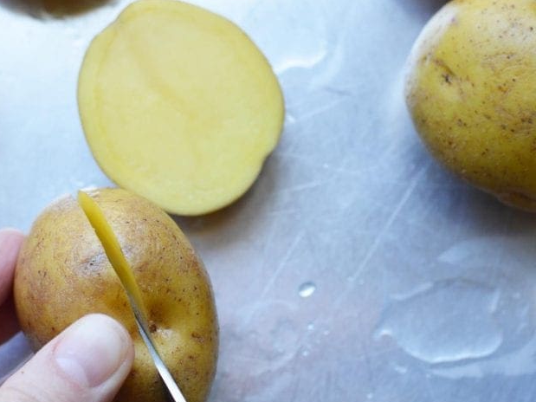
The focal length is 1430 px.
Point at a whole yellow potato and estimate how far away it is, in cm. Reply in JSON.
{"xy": [95, 288], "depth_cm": 33.2}
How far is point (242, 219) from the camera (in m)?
0.404
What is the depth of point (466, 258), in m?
0.402
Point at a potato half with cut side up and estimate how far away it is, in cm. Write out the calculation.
Pixel: (180, 106)
Opposite edges: (119, 16), (240, 196)
Apparent size = √((240 − 119)² + (196 − 16)²) = 217 px
Actual size ≈ 5.9 cm
Distance = focal length × actual size / apparent size = 1430 × 5.9 / 217 = 38.9 cm
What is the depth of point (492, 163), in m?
0.368
